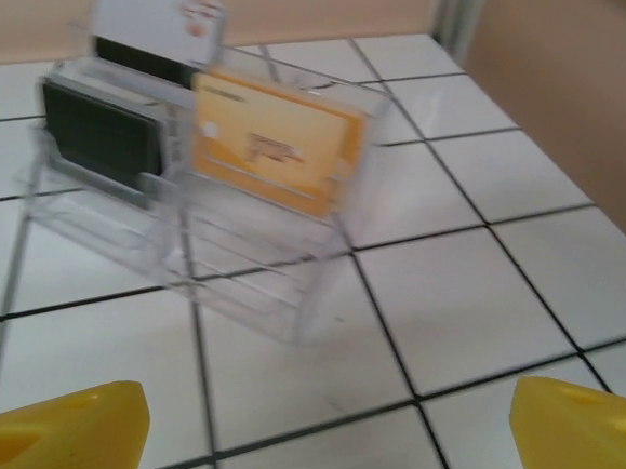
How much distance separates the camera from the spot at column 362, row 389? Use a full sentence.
The spot at column 362, row 389 sits 212 millimeters from the camera.
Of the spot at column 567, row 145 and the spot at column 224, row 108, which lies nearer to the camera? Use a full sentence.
Between the spot at column 567, row 145 and the spot at column 224, row 108, the one that comes first in depth is the spot at column 224, row 108.
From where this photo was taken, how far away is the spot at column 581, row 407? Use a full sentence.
The distance from the camera to the spot at column 581, row 407 is 72 millimeters.
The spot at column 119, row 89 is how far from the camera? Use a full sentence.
From the lens, the spot at column 119, row 89 is about 263 millimeters away.
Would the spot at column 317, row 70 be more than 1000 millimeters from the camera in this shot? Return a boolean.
False
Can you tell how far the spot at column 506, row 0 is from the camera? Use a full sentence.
The camera sees the spot at column 506, row 0 at a depth of 456 millimeters.
